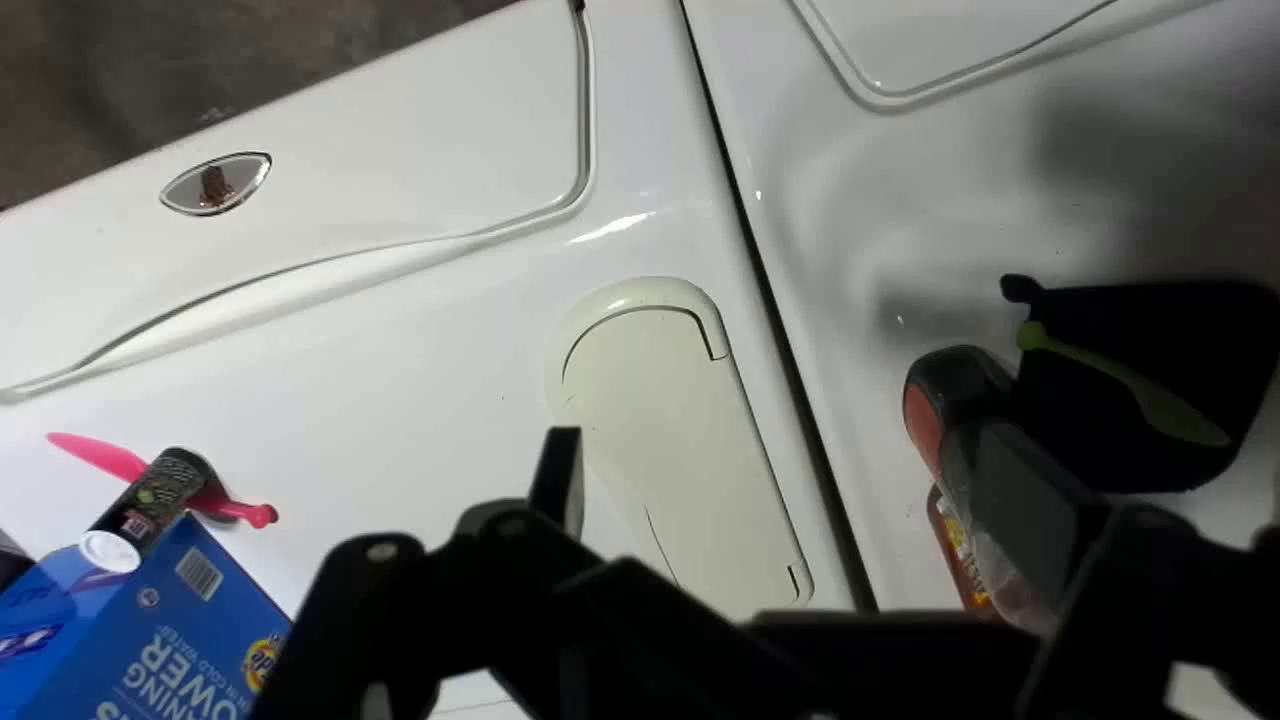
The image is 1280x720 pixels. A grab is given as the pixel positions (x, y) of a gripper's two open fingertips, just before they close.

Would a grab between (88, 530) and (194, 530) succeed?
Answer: Yes

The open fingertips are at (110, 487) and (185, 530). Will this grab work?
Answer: Yes

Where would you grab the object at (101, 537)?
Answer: [[103, 496], [175, 548]]

